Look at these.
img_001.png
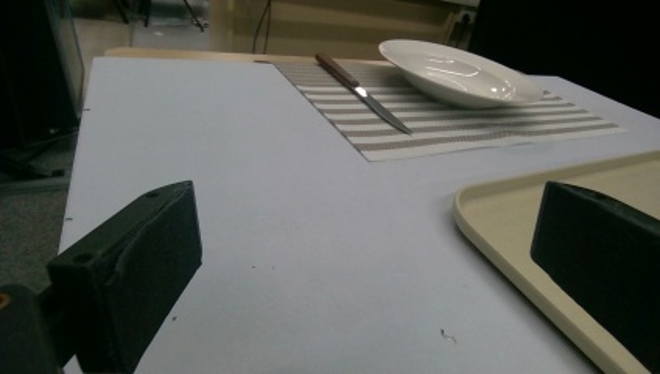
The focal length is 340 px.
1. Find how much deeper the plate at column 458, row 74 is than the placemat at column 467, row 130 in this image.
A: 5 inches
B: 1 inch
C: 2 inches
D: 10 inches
A
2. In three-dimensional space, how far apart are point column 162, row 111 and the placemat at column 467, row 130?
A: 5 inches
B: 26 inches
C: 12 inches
C
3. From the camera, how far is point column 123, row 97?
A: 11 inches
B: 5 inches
A
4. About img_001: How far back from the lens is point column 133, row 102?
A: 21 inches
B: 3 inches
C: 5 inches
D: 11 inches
D
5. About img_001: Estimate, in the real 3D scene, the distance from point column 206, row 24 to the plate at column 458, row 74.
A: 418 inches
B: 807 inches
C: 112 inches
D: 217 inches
C
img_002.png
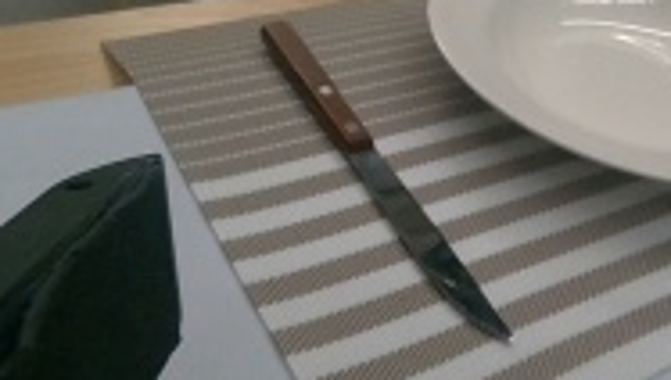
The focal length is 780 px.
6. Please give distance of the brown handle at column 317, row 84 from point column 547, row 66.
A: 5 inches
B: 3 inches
A
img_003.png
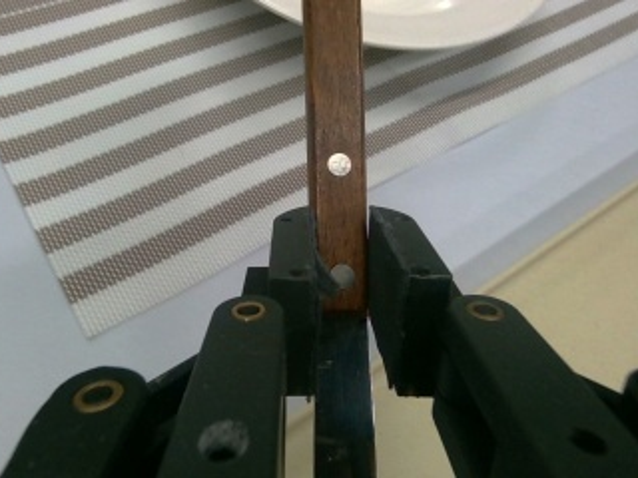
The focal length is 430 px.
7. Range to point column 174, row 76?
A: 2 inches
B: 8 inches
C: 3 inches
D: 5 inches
B
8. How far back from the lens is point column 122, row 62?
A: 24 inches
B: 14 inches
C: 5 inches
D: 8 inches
D
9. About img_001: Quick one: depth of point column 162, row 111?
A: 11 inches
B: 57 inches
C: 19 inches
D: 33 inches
A
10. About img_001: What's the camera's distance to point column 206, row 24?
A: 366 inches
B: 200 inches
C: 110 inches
C
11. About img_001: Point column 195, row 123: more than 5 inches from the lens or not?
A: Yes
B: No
A
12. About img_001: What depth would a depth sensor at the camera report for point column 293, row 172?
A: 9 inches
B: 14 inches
A
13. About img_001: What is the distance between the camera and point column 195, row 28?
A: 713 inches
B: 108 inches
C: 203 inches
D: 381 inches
B
